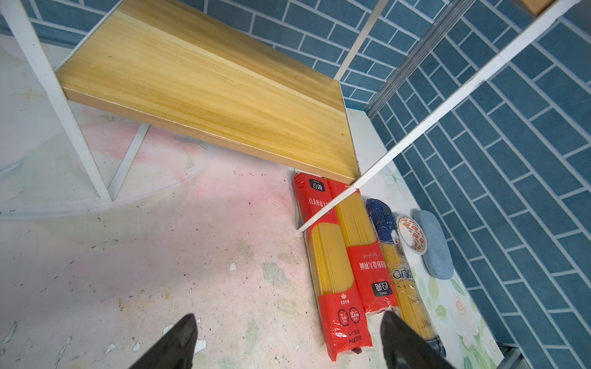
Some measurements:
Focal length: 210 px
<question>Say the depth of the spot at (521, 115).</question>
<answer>Its depth is about 17.8 in.</answer>
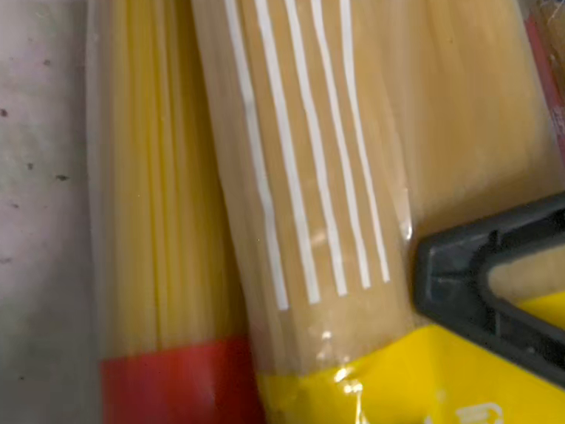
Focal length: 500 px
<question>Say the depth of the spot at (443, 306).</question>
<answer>Its depth is about 3.7 in.</answer>
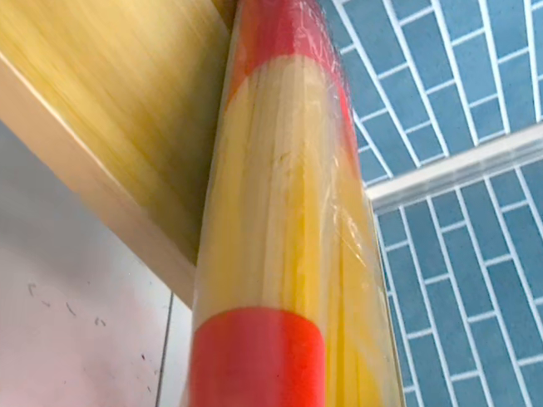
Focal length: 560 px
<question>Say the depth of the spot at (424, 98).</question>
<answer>Its depth is about 26.4 in.</answer>
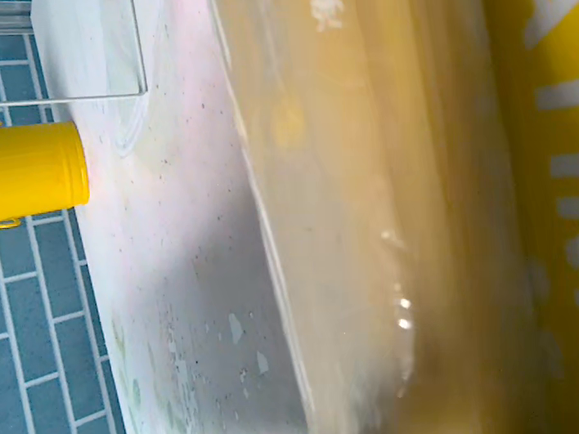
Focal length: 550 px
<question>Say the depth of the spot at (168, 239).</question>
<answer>Its depth is about 17.5 in.</answer>
